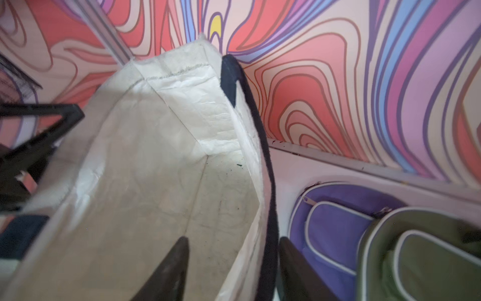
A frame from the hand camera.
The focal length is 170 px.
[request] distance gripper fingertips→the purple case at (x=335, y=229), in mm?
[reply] Looks like 226mm.
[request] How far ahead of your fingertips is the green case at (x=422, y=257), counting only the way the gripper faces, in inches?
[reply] The green case at (x=422, y=257): 2.4in.
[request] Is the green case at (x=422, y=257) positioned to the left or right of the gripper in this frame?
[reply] Right, that's it.
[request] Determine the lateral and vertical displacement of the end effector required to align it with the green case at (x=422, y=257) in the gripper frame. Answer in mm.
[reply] Shift 219mm right and 102mm down.
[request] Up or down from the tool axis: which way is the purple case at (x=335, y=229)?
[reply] Move down.
